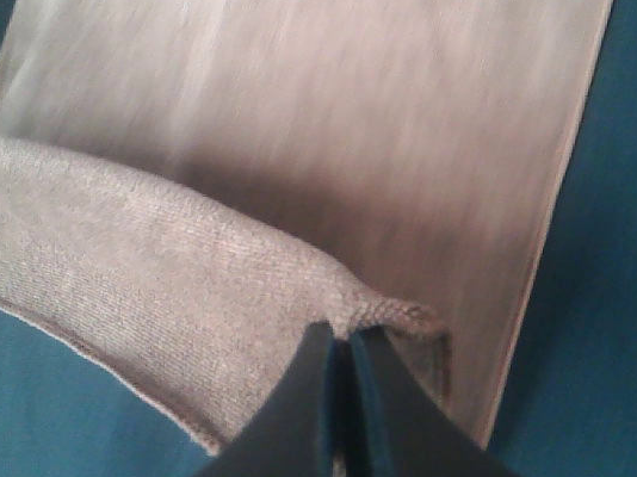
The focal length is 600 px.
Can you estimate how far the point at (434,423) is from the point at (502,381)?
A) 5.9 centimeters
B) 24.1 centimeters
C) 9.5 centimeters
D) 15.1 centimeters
D
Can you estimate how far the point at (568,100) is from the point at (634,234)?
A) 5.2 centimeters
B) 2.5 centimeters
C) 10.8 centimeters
A
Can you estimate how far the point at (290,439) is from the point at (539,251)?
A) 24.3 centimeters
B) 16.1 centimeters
B
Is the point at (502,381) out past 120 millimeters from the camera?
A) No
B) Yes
B
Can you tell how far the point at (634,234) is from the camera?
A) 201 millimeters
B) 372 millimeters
A
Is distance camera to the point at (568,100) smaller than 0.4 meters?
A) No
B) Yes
B
